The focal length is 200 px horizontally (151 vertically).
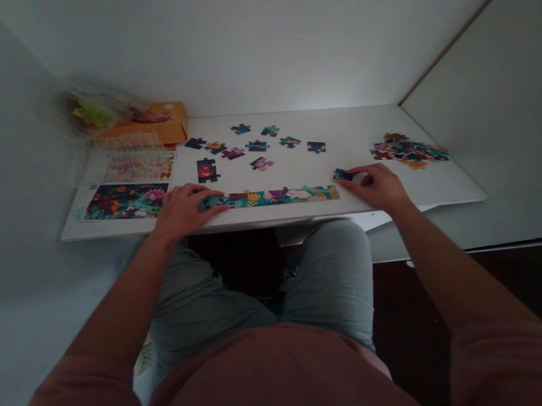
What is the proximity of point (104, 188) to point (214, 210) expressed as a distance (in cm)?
26.8

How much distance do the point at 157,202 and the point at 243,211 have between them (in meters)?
0.182

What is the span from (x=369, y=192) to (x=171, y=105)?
547mm

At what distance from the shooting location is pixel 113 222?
37.2 centimetres

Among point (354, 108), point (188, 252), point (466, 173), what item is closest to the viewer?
point (188, 252)

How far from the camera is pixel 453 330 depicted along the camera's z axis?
283mm

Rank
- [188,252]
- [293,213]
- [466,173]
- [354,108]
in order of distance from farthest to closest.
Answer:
[354,108] → [466,173] → [188,252] → [293,213]

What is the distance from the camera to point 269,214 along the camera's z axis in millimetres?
413

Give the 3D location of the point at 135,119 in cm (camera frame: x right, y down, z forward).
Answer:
(-32.6, -26.5, 45.7)

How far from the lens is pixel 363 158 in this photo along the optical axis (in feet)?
1.742

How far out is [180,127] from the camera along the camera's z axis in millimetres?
481

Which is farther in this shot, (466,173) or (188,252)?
(466,173)

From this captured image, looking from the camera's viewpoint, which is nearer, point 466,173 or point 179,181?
point 179,181

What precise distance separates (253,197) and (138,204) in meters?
0.242

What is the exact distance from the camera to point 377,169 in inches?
17.19

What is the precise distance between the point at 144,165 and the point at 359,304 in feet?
2.008

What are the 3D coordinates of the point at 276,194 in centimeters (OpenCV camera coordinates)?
(1.1, -2.4, 44.3)

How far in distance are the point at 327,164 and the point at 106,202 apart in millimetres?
509

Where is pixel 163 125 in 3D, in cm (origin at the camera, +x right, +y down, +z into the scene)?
(-25.6, -24.1, 45.8)

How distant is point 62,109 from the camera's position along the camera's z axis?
38.6 cm

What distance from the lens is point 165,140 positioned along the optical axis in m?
0.471

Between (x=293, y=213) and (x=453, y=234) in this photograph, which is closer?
(x=293, y=213)

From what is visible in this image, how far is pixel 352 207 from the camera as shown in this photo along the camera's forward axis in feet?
1.469
